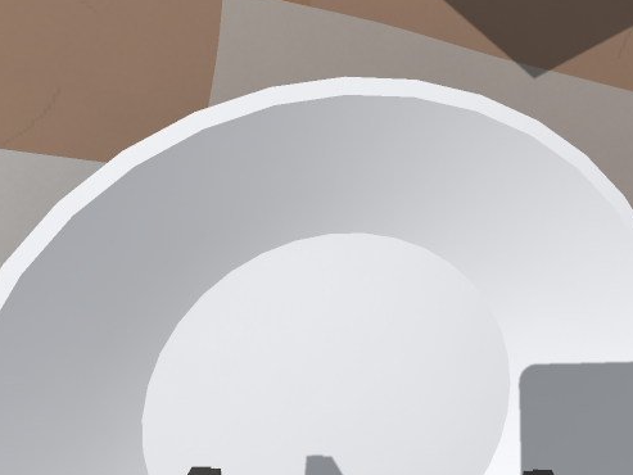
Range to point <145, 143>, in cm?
Roughly 11.8 cm
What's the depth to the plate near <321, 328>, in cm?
Roughly 15.3 cm
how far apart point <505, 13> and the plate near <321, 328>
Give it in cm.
Roughly 7.6 cm
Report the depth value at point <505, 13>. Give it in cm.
Roughly 14.9 cm
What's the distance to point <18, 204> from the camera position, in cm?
Roughly 13.9 cm
